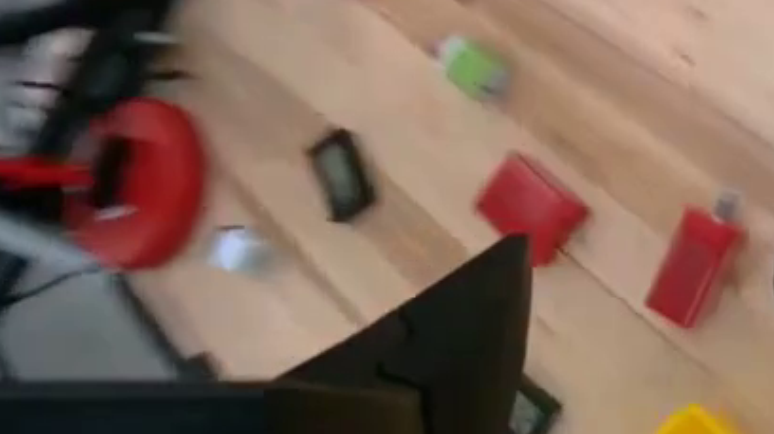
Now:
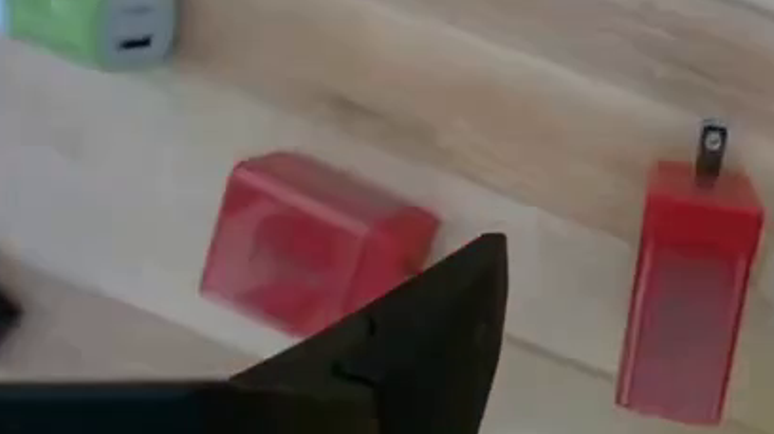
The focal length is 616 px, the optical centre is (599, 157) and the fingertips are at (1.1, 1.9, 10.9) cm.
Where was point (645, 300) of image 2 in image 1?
[673, 263]
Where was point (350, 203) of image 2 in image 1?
[552, 186]
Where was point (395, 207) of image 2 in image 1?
[569, 197]
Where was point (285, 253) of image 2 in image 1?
[516, 198]
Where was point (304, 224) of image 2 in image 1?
[530, 188]
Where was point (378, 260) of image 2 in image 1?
[553, 216]
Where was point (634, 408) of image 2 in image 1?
[651, 308]
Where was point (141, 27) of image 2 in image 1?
[492, 83]
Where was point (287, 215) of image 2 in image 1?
[523, 181]
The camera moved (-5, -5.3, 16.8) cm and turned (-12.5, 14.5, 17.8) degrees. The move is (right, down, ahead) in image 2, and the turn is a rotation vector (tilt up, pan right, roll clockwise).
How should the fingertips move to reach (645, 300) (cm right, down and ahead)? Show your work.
Match in image 1: (673, 263)
Lens distortion: small
With the camera's turn undone = (673, 263) rotated by (12.5, -14.5, -17.8) degrees = (526, 126)
Shift in y = 126 − 300 = -174 px
Pixels from centre = 126 − 157 = -31 px
Depth = (focal length × move down − pixels from centre × move ahead) / shift = (616 × (-5.3) − (-31) × 16.8) / (-174) = (-3264.8 − (-520.8)) / (-174) = -2744 / (-174) = 15.8 cm
Right of the camera = (x − centre x) × depth / focal length = (645 − 599) × 15.8 / 616 = 1.2 cm
Down from the camera = (y − centre y) × depth / focal length = (300 − 157) × 15.8 / 616 = 3.7 cm
From the fingertips = (right, down, depth) − fingertips = (1.2, 3.7, 15.8) − (1.1, 1.9, 10.9) = (0.1, 1.8, 4.9) cm
Between the fingers? no
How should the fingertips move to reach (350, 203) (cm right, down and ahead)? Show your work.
Match in image 1: (552, 186)
Lens distortion: small
With the camera's turn undone = (552, 186) rotated by (12.5, -14.5, -17.8) degrees = (380, 89)
Shift in y = 89 − 203 = -114 px
Pixels from centre = 89 − 157 = -68 px
Depth = (focal length × move down − pixels from centre × move ahead) / shift = (616 × (-5.3) − (-68) × 16.8) / (-114) = (-3264.8 − (-1142.4)) / (-114) = -2122.4 / (-114) = 18.6 cm
Right of the camera = (x − centre x) × depth / focal length = (350 − 599) × 18.6 / 616 = -7.5 cm
Down from the camera = (y − centre y) × depth / focal length = (203 − 157) × 18.6 / 616 = 1.4 cm
From the fingertips = (right, down, depth) − fingertips = (-7.5, 1.4, 18.6) − (1.1, 1.9, 10.9) = (-8.6, -0.5, 7.7) cm
Between the fingers? no
